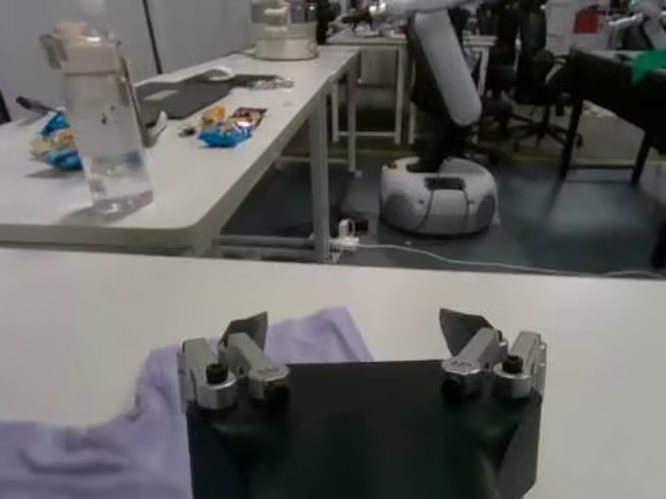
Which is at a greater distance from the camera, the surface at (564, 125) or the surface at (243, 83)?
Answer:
The surface at (564, 125).
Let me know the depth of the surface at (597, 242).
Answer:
~2.08 metres.
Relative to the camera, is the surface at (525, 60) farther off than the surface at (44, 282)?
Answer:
Yes.
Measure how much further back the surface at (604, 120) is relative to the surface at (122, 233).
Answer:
~3.37 metres.
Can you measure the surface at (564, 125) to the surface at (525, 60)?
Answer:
~0.73 metres.
